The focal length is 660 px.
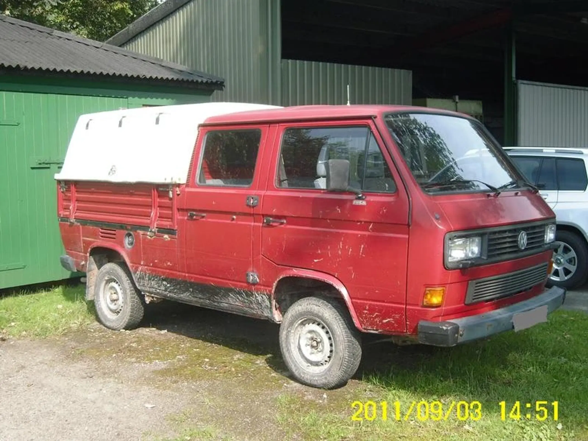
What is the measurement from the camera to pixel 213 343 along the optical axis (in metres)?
6.69

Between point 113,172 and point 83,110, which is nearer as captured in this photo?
point 113,172

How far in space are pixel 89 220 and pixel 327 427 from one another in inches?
155

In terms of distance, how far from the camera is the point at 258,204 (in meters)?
5.48

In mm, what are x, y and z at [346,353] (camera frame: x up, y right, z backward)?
(-1024, 405, -5059)

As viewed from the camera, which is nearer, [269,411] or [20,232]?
[269,411]

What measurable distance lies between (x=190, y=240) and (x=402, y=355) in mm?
2237

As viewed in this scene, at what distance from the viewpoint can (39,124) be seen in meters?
8.94

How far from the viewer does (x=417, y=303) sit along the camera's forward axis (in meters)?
4.59

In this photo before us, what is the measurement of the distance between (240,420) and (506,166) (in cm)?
311

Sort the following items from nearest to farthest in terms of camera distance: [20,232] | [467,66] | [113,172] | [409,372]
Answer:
[409,372] → [113,172] → [20,232] → [467,66]

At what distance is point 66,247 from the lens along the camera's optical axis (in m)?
7.67

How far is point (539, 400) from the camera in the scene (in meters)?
4.85

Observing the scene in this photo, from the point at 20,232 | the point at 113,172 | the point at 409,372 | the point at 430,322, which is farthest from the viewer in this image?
the point at 20,232

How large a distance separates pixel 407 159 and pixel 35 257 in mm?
6101

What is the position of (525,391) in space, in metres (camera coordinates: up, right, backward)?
(-1.31, 1.78, -5.05)

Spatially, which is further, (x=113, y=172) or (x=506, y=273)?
(x=113, y=172)

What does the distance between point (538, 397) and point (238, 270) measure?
102 inches

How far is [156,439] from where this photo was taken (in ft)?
14.5

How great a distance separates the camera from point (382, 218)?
15.5 feet

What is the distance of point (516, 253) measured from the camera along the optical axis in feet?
16.6

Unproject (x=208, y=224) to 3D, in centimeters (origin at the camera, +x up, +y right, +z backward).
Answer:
(-3, -76, -586)

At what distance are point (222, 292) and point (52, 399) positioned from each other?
5.37 ft
